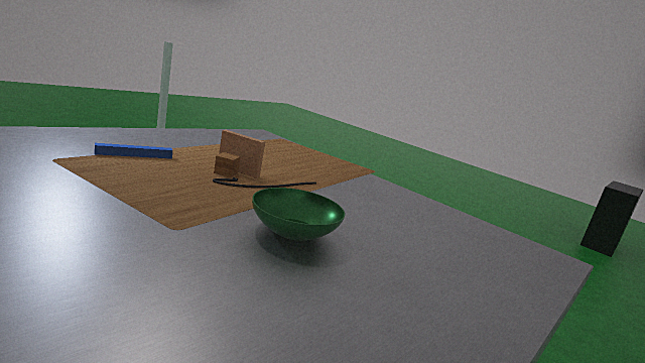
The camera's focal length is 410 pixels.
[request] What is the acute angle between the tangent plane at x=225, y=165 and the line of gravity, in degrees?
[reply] 0
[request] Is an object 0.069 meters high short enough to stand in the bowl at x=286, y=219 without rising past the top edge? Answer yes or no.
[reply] no
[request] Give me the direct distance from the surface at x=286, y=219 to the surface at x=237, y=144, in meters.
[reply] 0.255
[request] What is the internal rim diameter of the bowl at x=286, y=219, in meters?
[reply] 0.140
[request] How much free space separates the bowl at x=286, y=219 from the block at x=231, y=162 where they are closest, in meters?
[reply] 0.169
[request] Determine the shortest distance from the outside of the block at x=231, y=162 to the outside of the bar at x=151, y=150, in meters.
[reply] 0.103
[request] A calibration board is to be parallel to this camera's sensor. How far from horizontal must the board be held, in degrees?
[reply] 73
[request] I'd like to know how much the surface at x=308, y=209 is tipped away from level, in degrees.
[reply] 46
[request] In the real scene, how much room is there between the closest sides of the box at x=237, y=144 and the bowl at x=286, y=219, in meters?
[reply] 0.168
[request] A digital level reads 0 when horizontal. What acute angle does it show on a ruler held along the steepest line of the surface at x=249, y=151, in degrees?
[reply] 90
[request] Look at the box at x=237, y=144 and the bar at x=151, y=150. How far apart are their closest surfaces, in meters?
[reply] 0.092
